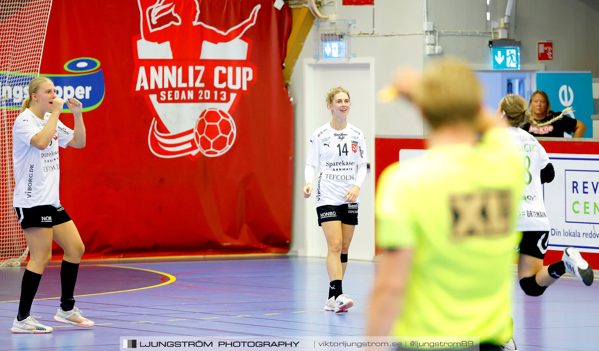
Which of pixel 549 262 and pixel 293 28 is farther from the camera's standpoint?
pixel 293 28

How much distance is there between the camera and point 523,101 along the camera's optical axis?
1009 centimetres

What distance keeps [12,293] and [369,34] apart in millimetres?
7528

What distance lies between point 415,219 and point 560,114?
15.9m

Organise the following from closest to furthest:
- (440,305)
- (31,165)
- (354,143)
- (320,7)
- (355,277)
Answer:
1. (440,305)
2. (31,165)
3. (354,143)
4. (355,277)
5. (320,7)

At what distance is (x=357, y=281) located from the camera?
17.8 meters

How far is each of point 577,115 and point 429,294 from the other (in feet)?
64.0

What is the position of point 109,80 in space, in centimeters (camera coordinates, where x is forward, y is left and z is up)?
(2122, 277, 139)

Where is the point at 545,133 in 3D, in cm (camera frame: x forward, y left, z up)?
(1897, -321, 55)

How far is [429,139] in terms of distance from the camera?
13.0 feet

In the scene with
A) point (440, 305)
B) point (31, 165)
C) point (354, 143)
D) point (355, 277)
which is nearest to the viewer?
point (440, 305)

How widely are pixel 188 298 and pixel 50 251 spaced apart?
3690mm

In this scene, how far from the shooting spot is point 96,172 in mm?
21062

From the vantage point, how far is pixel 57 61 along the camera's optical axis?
2067 centimetres

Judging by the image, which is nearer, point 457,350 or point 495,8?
point 457,350

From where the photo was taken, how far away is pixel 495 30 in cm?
2144

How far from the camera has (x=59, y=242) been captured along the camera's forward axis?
39.7 ft

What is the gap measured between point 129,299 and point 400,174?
1155 cm

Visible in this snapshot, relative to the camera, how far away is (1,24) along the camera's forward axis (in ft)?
66.9

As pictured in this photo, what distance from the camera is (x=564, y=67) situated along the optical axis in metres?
23.3

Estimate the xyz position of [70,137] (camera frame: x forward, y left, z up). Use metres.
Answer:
(12.82, 2.02, 0.34)

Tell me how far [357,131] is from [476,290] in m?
10.4
